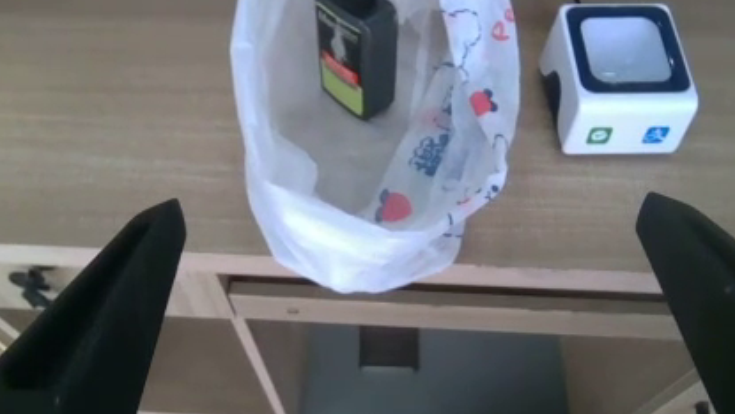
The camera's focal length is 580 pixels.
### Is the separation between the bag at column 301, row 214 and the camera under 20 cm?
no

### How far back from the lens is the scanner at column 624, row 69 (centimeters)? Round it. Just the number.
46

### What is the Euclidean distance between point column 16, row 103 and the bag at column 301, row 214 (centimeters)? Round it. Just the number.
33

### point column 429, row 370 further than 50 cm from cam
yes

### i need the depth for point column 588, row 161
[centimeters] Round it. Just the number.
49

### Where along the depth axis is point column 16, row 103, counting from the camera (centimeters)? Round it. Just the number.
51

### Find the distance between point column 348, row 96 and the scanner at column 624, row 69. [centimeters] Round it. Just the number.
22

